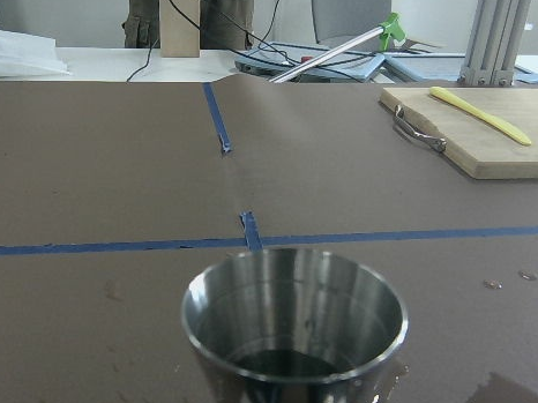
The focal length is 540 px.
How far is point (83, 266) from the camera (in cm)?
33.5
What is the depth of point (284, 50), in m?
1.274
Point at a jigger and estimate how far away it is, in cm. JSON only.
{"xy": [294, 330], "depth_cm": 20.4}
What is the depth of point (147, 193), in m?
0.426
